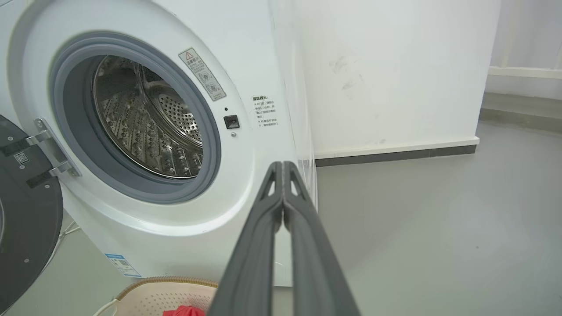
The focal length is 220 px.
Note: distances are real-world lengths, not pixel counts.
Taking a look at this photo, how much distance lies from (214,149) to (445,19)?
0.868m

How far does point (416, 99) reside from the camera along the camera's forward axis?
2.747ft

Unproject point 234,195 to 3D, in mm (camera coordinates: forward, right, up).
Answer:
(438, -91, -80)

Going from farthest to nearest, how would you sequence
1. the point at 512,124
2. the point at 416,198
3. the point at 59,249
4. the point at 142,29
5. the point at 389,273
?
the point at 512,124
the point at 59,249
the point at 416,198
the point at 389,273
the point at 142,29

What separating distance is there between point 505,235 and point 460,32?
2.170 ft

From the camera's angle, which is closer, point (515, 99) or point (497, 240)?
point (497, 240)

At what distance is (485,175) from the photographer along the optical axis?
783 mm

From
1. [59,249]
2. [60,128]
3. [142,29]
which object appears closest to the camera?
[142,29]

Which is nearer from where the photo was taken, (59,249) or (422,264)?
(422,264)

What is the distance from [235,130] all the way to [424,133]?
865mm

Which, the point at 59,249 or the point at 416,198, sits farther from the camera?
the point at 59,249

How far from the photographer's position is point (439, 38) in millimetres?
729

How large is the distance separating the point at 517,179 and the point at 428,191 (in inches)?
12.51

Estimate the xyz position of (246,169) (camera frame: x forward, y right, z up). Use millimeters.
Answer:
(399, -61, -25)

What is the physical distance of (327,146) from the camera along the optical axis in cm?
100.4

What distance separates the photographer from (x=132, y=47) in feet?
1.032

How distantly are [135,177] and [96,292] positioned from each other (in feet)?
1.633

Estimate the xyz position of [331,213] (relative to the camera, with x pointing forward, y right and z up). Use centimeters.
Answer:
(78.5, 18.8, -21.2)

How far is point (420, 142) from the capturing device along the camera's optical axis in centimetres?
91.4

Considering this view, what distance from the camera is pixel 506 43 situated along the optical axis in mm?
1046

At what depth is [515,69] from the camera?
42.18 inches

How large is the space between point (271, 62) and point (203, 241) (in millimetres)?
421

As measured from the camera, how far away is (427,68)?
2.561 feet
